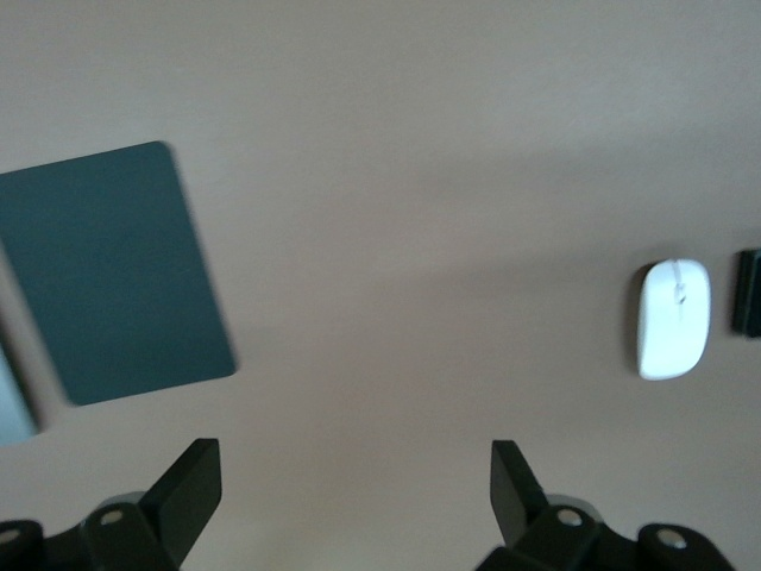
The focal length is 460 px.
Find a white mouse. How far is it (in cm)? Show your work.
Pixel: (674, 302)
Edge pixels: (640, 318), (709, 322)
Size in pixels = sqrt((709 - 640)^2 + (322 - 318)^2) = 69 px
Actual size ≈ 6.2 cm
Depth = focal length * actual size / size in pixels = 460 * 6.2 / 69 = 41.3 cm
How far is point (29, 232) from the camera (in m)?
0.38
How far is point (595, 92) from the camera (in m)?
0.37
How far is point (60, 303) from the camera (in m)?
0.39
